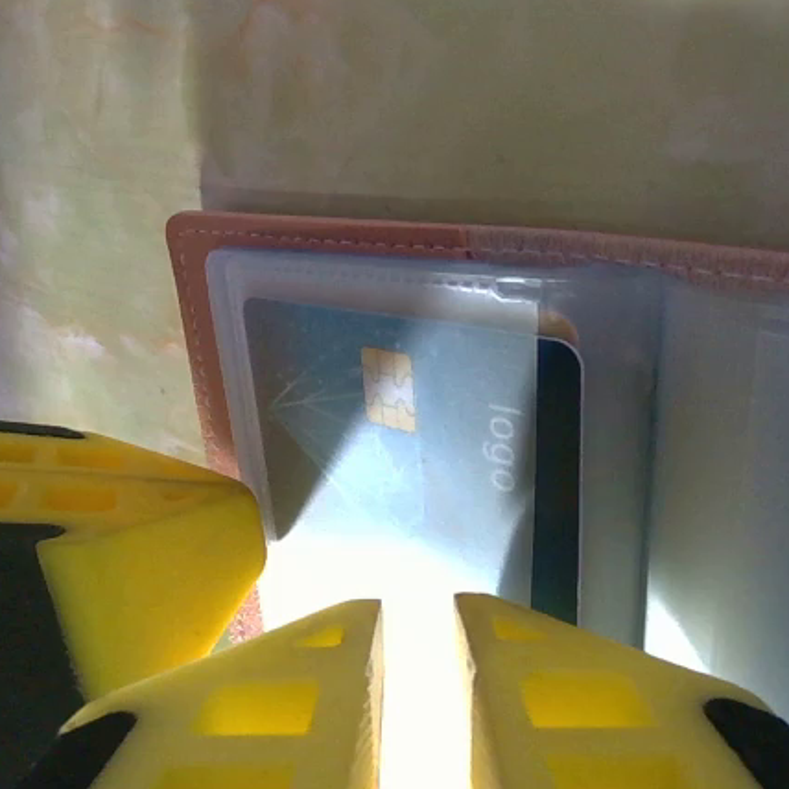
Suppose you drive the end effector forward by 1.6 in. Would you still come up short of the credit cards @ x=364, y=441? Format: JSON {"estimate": false}
